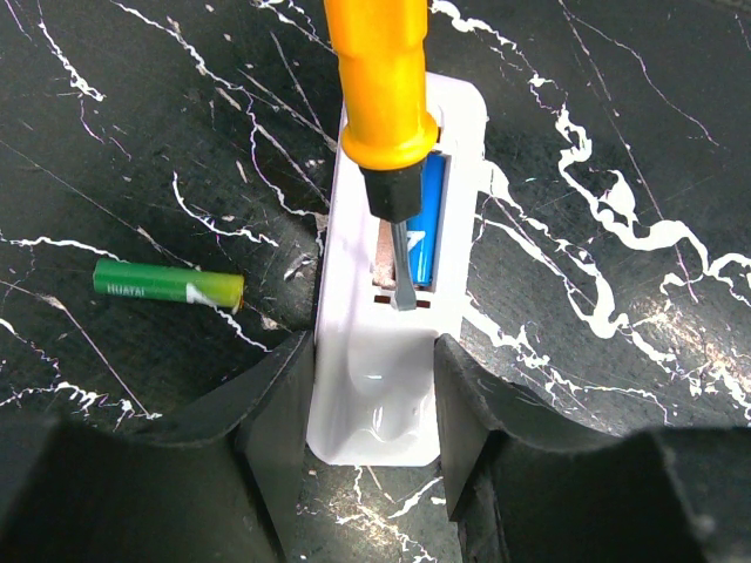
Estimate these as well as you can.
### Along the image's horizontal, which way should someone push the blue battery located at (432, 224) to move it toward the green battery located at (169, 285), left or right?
left

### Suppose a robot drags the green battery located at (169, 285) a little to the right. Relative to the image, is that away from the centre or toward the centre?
toward the centre

